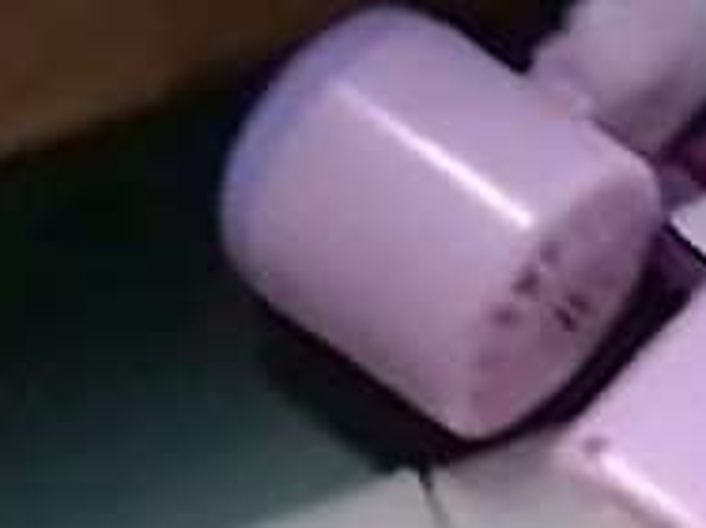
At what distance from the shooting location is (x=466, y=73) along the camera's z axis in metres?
0.348

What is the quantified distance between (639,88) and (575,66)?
0.012 metres

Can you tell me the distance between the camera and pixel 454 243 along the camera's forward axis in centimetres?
33.3

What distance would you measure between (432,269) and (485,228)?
0.011 meters

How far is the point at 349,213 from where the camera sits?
0.342 meters

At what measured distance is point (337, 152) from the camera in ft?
1.123

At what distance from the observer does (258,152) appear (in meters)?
0.352

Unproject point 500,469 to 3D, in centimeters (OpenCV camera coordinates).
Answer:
(2.4, 3.4, 35.0)

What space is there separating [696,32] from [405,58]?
0.055 meters

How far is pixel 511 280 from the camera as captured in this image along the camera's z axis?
332 mm

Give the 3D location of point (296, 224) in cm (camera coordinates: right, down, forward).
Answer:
(-0.9, -0.7, 34.7)

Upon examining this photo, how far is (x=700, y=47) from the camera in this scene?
365 mm

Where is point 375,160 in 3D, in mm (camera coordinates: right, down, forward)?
(4, -17, 339)

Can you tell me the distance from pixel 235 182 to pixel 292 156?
0.011 m

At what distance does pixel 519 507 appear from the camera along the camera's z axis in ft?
1.120

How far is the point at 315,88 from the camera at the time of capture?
348 mm
